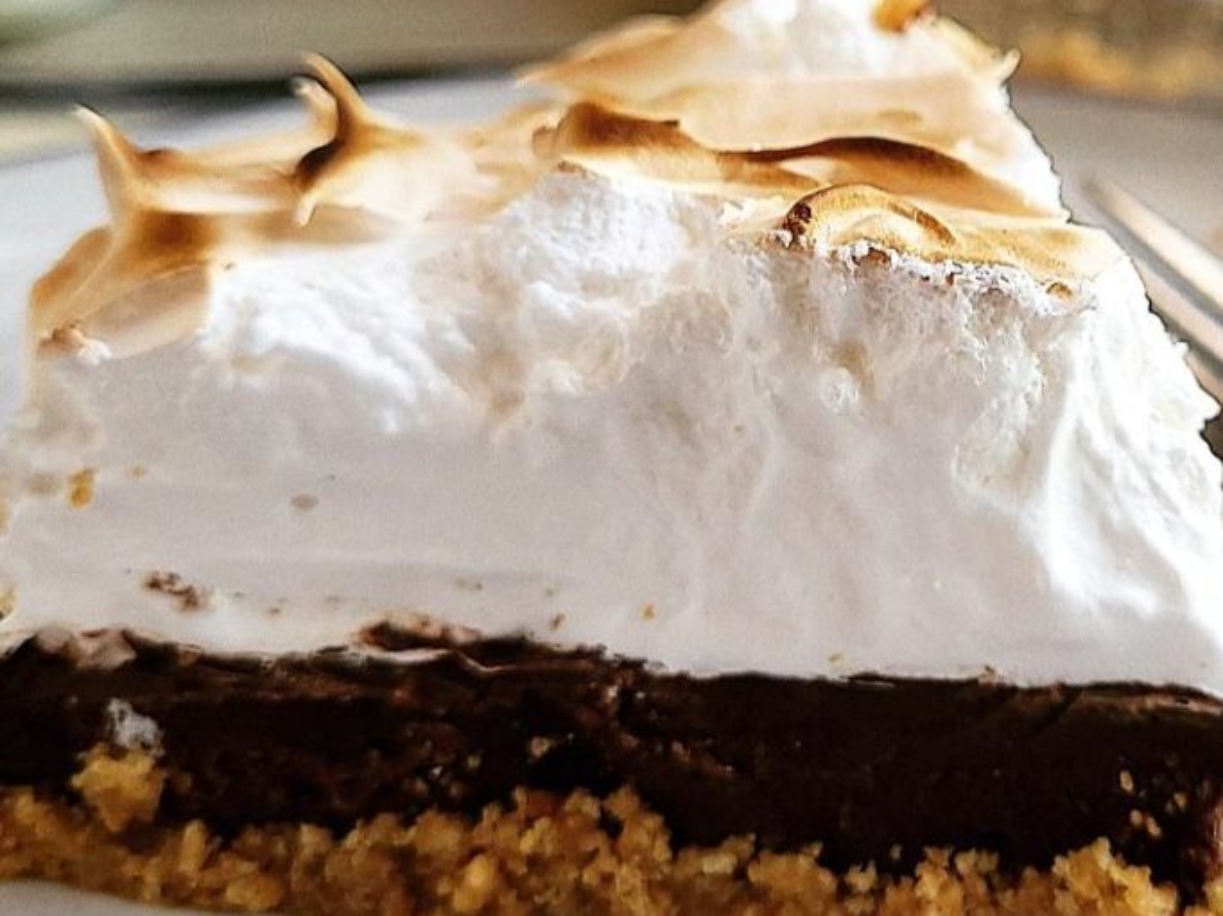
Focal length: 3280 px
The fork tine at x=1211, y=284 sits 0.25 metres from the camera.
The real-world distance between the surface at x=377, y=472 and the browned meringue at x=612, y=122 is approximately 0.03 metres.
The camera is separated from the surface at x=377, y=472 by 0.20 metres.
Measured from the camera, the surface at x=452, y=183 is 0.21 metres away.
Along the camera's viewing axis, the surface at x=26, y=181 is 0.26 metres out.
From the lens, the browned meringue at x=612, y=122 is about 0.21 metres away.
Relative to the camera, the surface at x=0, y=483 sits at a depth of 0.20 metres.
